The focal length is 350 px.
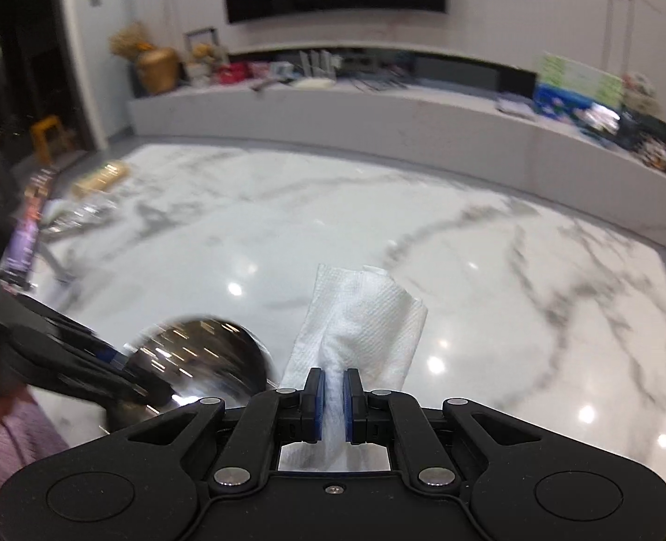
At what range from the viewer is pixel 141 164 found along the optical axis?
2.274 ft

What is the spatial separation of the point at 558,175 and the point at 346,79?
104.3 centimetres

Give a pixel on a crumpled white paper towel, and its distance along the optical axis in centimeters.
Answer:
(361, 315), 14.4 centimeters

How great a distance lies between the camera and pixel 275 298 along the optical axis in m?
0.359

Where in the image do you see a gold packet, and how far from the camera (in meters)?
[100,175], 0.607 meters

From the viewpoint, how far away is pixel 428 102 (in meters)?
1.223

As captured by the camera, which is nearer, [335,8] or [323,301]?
[323,301]

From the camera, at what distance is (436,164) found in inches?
53.79

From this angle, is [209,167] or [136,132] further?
[136,132]

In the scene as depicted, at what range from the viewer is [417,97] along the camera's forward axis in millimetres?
1254

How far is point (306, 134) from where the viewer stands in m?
1.570

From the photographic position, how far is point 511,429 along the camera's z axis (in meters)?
0.070

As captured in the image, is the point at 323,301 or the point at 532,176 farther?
the point at 532,176

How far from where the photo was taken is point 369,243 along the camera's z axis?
0.416 meters

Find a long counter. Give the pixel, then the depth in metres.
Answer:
(384,119), 1.355 metres

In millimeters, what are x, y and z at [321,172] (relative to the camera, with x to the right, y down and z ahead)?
(-19, -163, 564)

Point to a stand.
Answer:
(25, 241)

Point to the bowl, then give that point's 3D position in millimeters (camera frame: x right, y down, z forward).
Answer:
(207, 362), at (-98, 70, 254)

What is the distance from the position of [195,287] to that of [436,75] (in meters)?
1.475

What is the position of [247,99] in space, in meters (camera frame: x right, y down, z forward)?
(-0.433, -0.876, 1.589)

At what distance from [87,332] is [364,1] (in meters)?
1.582

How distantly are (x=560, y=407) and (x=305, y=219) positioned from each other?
1.227 feet
